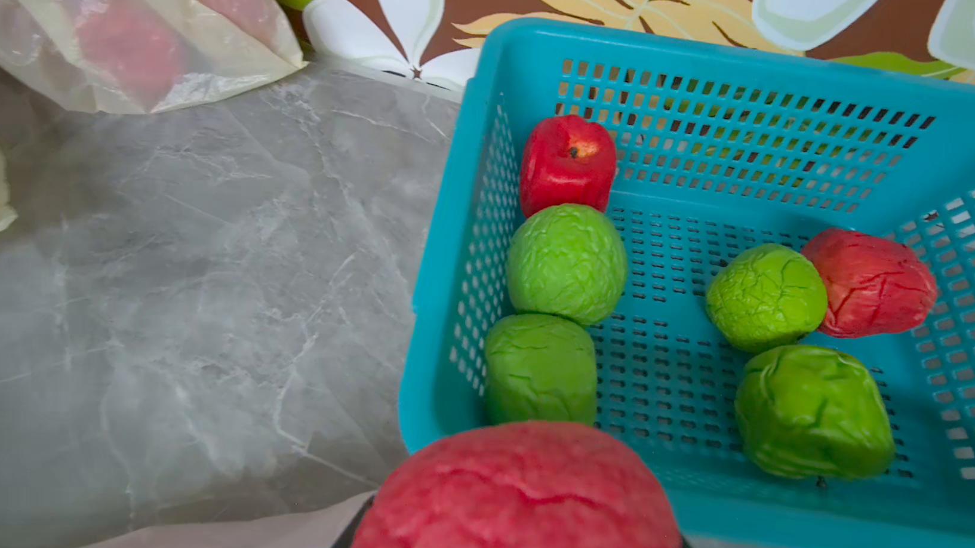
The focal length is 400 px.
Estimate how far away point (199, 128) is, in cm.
34.0
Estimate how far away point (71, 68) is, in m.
0.309
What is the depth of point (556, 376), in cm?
19.7
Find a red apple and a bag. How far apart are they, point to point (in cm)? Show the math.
Red apple: at (570, 150), depth ≈ 26.8 cm
Bag: at (124, 21), depth ≈ 29.8 cm
Difference in the image plane ≈ 34.2 cm
Depth difference = 29.8 − 26.8 = 3.0 cm
Distance = √(difference in the image plane² + depth difference²) = √(34.2² + 3.0²) = 34.3 cm
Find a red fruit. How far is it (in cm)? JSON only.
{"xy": [880, 285], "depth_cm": 23.8}
